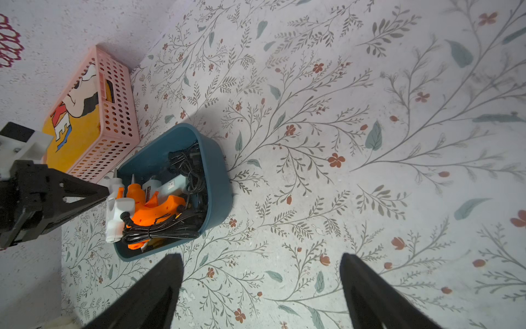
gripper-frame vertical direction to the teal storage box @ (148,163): Down.
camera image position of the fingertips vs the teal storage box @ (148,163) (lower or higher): Lower.
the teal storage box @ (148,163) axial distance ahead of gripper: 26.2 centimeters.
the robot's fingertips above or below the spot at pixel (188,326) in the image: Above.
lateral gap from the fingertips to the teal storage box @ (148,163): Left: 22.7 centimeters.
